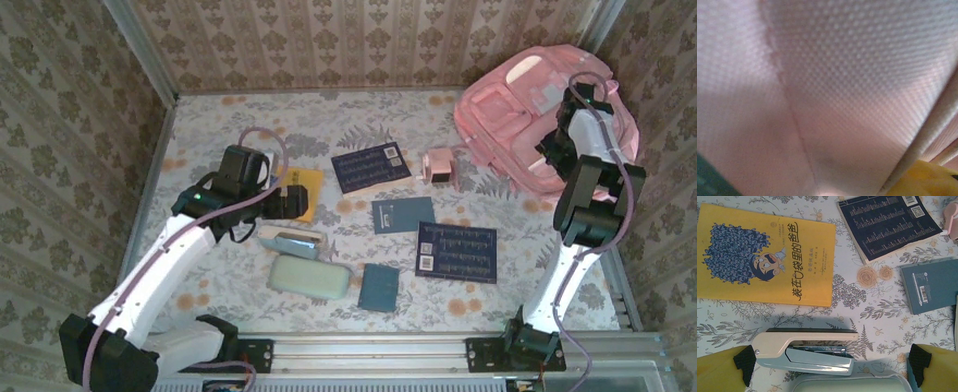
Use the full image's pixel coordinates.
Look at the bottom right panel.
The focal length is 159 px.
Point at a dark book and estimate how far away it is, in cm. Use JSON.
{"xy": [889, 224], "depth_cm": 31.1}
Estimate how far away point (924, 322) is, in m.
0.31
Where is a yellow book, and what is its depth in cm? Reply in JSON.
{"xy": [766, 257], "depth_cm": 24.9}
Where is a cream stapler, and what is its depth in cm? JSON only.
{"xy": [805, 353], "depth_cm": 22.2}
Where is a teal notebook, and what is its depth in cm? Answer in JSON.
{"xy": [931, 283], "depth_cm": 31.0}
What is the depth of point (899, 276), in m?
0.31
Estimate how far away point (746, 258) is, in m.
0.24
